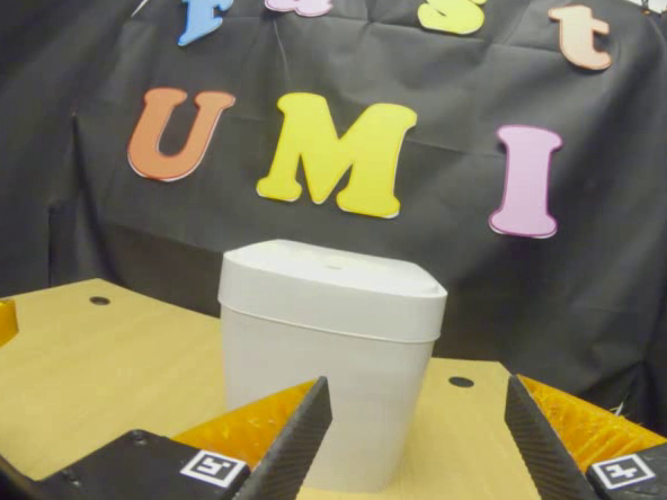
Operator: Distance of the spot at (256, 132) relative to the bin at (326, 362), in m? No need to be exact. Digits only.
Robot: 0.75
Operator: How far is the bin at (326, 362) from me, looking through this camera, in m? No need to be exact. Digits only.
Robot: 0.28
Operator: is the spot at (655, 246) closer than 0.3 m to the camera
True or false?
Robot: false
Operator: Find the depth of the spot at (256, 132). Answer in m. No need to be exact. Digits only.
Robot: 0.87
